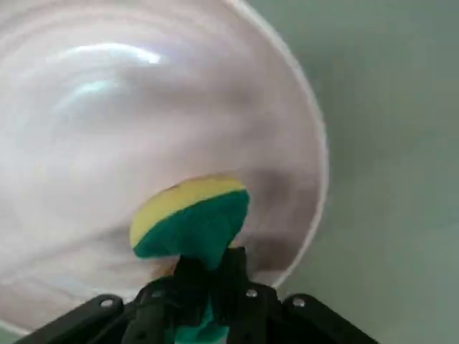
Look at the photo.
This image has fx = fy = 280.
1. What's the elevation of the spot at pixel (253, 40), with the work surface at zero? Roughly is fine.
Its height is 2 centimeters.
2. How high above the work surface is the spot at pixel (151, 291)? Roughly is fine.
It's 6 centimeters up.
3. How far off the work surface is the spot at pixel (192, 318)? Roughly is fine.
Its height is 7 centimeters.
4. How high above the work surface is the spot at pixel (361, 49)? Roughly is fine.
It's 0 centimeters up.
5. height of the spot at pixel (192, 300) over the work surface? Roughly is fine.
It's 6 centimeters up.
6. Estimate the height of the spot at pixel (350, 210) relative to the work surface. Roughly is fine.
It's 0 centimeters up.
